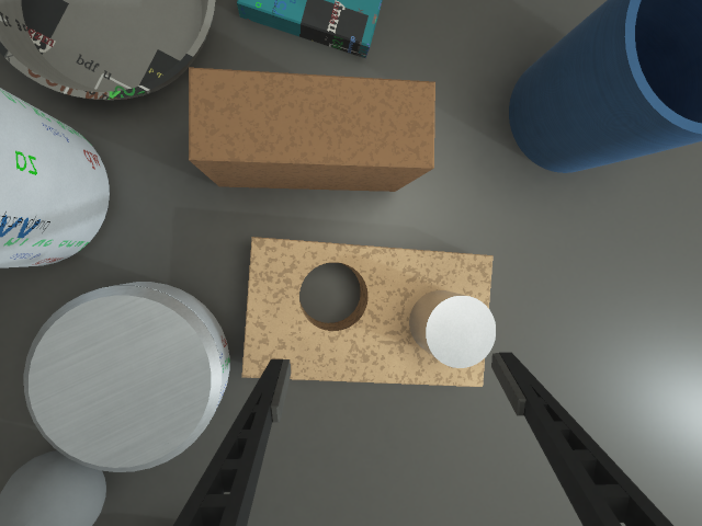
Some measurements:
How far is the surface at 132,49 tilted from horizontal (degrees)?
0°.
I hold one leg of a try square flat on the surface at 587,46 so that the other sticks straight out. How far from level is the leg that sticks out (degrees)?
1°.
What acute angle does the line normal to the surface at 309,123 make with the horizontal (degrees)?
90°.
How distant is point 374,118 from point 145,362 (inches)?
5.7 inches.
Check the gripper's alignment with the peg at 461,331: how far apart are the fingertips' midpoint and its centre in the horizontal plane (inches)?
1.6 inches.
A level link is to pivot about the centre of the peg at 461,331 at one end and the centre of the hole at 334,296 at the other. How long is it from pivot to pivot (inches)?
2.2 inches.
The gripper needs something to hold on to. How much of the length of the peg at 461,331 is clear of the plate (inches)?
1.1 inches.
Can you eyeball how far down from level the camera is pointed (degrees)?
83°.
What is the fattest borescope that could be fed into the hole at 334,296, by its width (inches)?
1.3 inches.
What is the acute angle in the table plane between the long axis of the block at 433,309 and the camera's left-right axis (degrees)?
4°.
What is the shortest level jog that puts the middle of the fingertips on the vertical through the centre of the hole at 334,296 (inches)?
0.8 inches.
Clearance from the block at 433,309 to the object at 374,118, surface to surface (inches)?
1.0 inches.
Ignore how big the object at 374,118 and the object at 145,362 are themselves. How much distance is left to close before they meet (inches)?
2.2 inches.
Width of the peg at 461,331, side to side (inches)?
1.3 inches.
